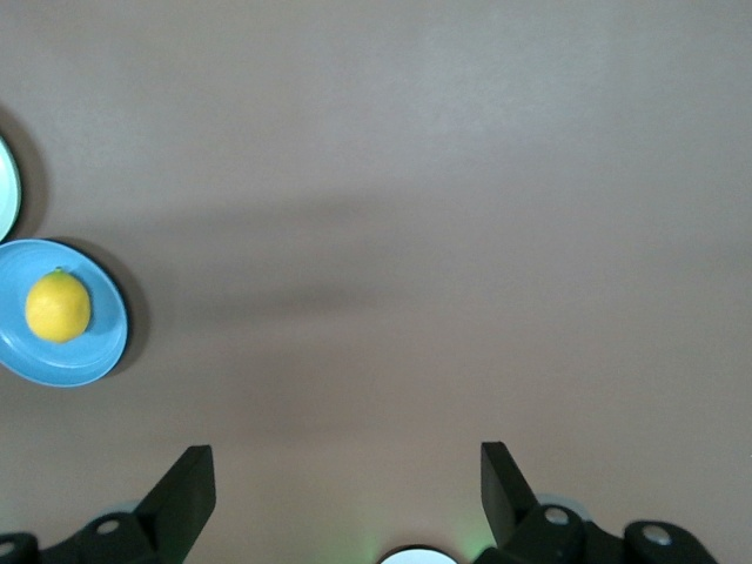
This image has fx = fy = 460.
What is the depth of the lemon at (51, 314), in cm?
54.0
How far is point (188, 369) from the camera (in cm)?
61.1
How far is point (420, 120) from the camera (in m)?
0.505
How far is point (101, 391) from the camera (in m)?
0.627
